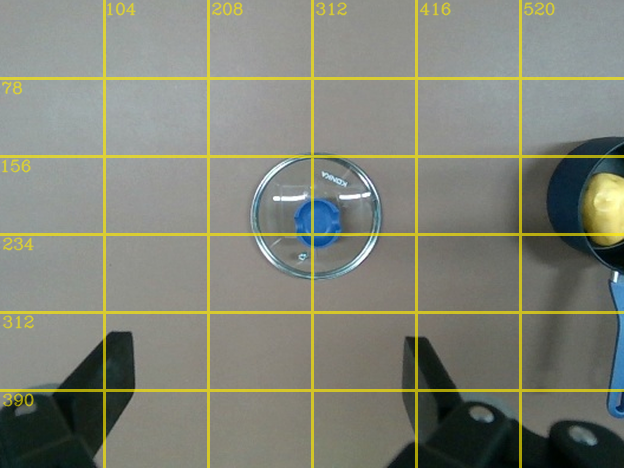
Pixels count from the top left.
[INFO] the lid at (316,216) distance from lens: 0.563 m
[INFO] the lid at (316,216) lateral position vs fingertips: right: 0.032 m
